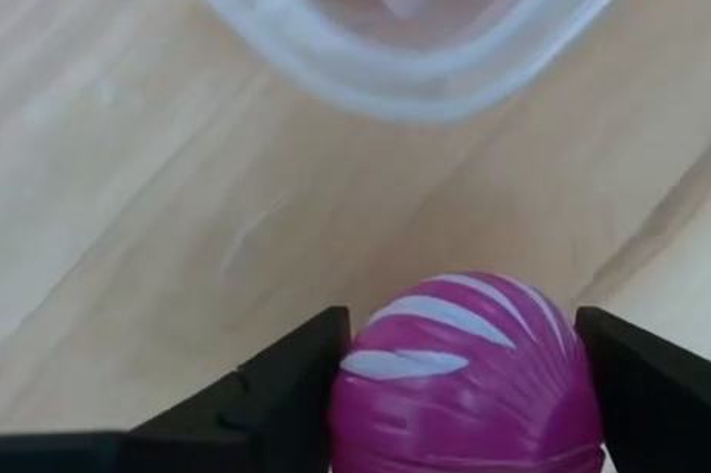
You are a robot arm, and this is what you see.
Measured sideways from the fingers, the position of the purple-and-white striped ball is 0.3 cm to the left.
